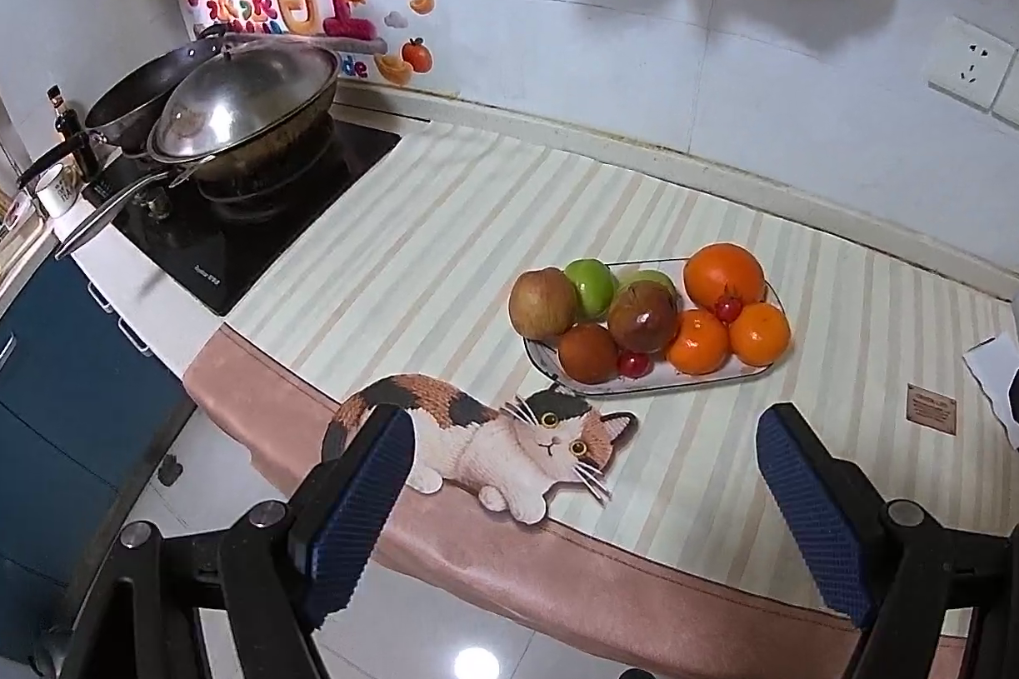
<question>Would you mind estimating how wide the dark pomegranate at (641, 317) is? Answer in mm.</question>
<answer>I'd say 62 mm.</answer>
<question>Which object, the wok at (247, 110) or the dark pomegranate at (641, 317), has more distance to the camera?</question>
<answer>The farther one is the wok.</answer>
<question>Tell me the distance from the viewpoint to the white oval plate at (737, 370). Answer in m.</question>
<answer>Its depth is about 0.49 m.</answer>
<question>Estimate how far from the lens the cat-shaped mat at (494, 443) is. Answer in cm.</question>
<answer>It's about 46 cm away.</answer>
